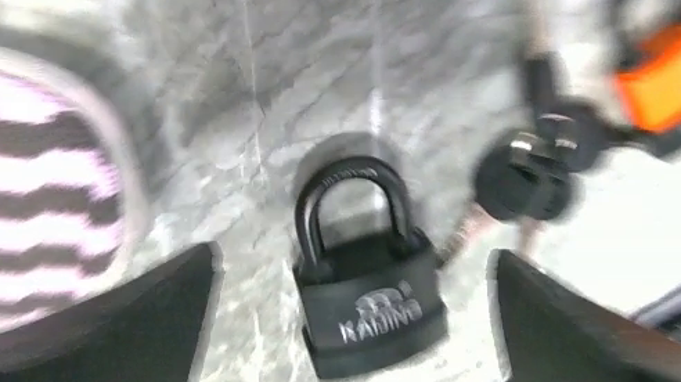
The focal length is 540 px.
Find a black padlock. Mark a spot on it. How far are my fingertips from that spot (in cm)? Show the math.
Where the fingertips would meet: at (353, 259), depth ≈ 14.9 cm
Black padlock: at (374, 312), depth ≈ 20.0 cm
Forward = object depth - fingertip depth = 20.0 - 14.9 = 5.1 cm
Right of the fingertips ≈ 0.6 cm
Down from the fingertips ≈ 2.6 cm
Straight-line distance = √(forward² + right² + down²) = √(5.1² + 0.6² + 2.6²) = 5.8 cm
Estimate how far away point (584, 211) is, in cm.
24.7
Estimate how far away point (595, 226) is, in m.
0.26
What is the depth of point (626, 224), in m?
0.26
